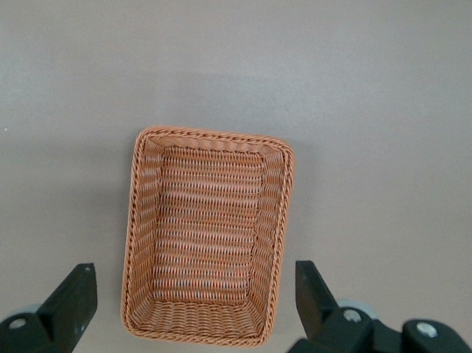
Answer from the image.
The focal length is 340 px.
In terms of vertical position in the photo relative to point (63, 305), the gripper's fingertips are further up.
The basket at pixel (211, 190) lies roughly 41 cm from the fingertips.
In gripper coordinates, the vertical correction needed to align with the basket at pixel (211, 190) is 6 cm down.
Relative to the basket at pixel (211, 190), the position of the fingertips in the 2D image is lower.
